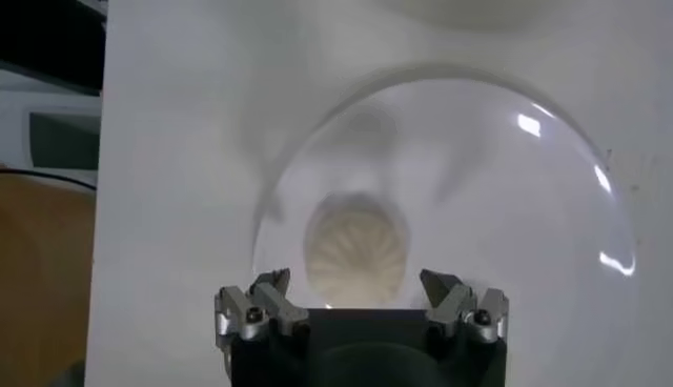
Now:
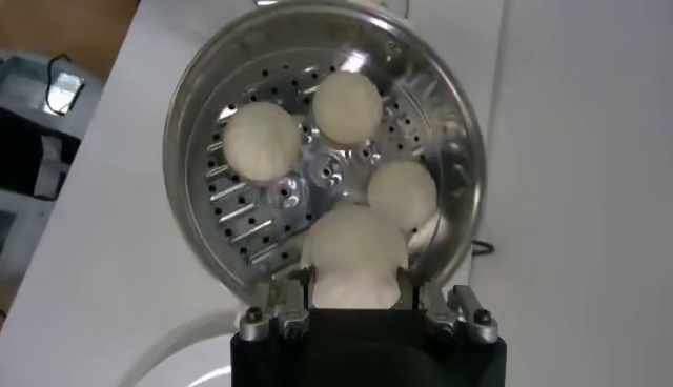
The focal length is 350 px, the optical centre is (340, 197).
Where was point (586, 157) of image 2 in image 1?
out of view
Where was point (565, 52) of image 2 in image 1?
out of view
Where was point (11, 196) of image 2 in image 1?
[97, 95]
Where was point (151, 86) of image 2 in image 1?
out of view
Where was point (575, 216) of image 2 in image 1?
out of view
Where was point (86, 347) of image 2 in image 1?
[207, 140]
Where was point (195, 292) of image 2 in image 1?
[333, 49]
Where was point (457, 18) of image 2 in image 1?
out of view
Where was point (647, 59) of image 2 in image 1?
out of view
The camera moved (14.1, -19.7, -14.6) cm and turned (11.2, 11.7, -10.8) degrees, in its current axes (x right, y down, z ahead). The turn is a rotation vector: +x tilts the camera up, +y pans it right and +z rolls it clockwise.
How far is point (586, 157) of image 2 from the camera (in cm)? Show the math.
Match in image 1: out of view, so can't triangulate
Depth ≈ 67.0 cm
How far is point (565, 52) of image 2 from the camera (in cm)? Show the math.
Match in image 1: out of view, so can't triangulate
Depth ≈ 67.7 cm
